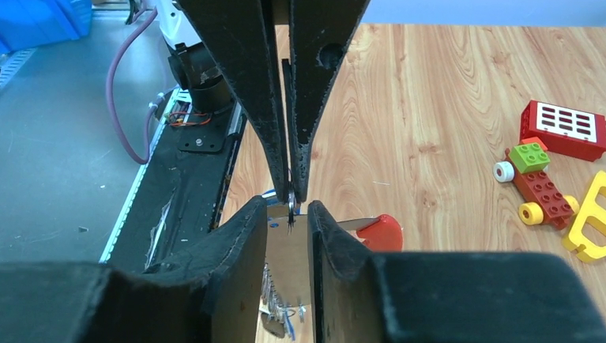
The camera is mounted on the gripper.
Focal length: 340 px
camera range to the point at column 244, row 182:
48.4 cm
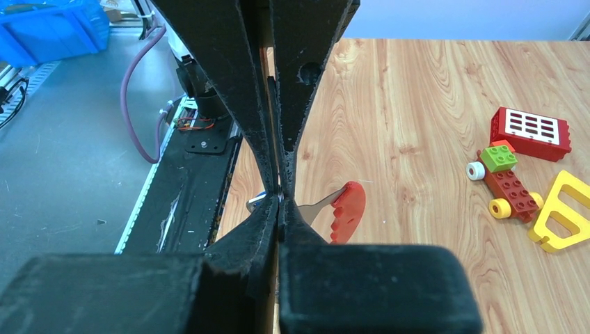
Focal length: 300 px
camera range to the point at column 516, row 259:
38.5 cm
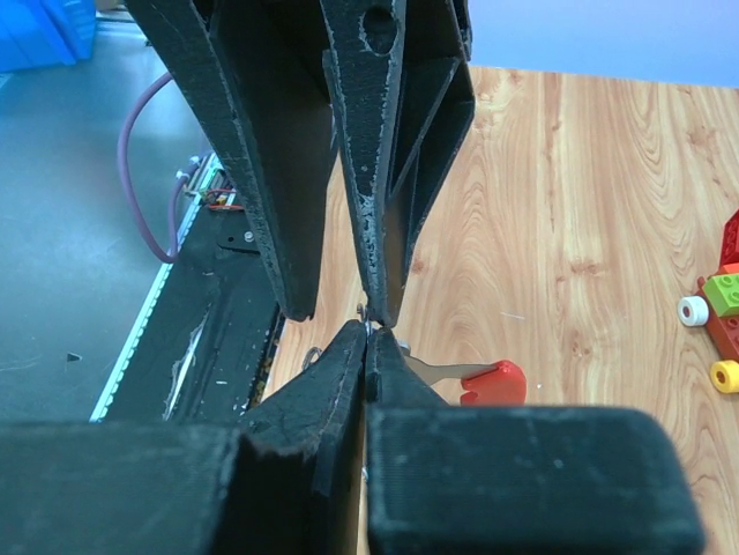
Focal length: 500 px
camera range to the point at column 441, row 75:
14.1 cm
